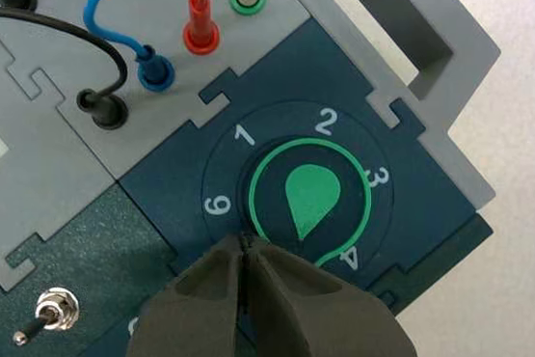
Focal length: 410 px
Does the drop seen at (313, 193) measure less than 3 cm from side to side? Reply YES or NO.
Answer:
YES
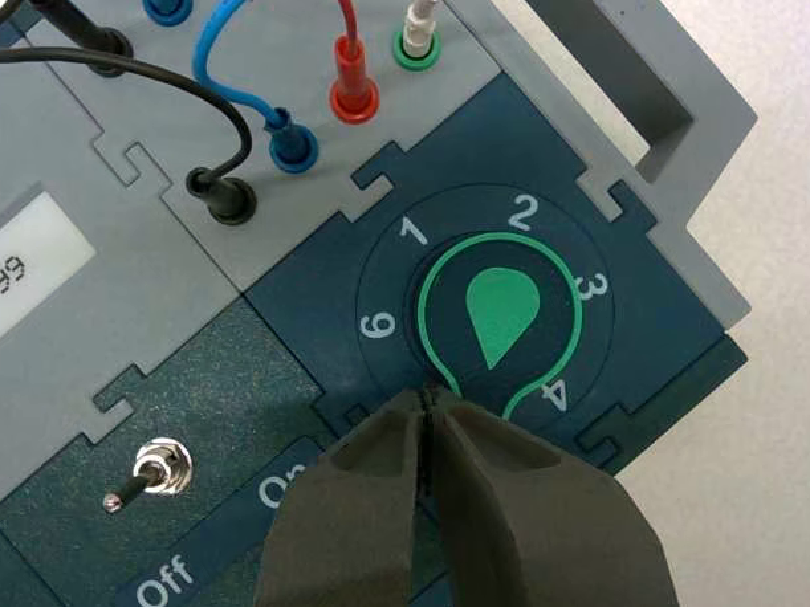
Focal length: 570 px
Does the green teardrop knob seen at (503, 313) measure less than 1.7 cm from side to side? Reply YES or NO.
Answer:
NO
